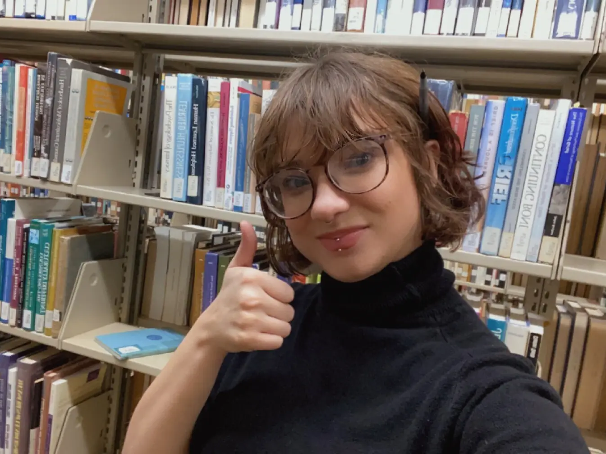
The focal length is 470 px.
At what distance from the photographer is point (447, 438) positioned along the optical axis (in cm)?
56

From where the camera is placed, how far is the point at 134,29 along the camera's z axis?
119cm

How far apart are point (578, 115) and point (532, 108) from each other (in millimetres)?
85

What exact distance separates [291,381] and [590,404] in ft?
2.73

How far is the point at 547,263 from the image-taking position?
97 cm

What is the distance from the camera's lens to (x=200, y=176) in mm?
1227

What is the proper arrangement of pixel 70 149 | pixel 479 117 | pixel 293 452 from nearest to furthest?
1. pixel 293 452
2. pixel 479 117
3. pixel 70 149

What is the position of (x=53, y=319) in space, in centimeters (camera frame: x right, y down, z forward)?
(-72, 27, 133)

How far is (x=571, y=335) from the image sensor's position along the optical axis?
1130 millimetres

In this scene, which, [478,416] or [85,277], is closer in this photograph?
[478,416]

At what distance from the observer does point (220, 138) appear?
3.98ft

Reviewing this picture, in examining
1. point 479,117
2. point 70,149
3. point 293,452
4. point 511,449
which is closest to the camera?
point 511,449

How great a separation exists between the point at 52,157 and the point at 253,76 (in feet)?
2.23

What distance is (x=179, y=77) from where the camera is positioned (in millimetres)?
1206

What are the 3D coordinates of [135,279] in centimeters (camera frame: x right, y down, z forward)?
(-54, 17, 148)

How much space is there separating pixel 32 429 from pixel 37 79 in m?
1.04

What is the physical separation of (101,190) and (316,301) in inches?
29.3

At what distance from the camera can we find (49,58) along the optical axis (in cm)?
129

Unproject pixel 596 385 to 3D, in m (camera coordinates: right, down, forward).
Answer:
(0.69, 0.37, 1.12)

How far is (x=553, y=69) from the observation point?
111 centimetres

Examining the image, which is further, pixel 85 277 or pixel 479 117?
pixel 85 277

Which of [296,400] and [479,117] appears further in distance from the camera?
[479,117]

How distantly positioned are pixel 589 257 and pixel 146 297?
124 centimetres
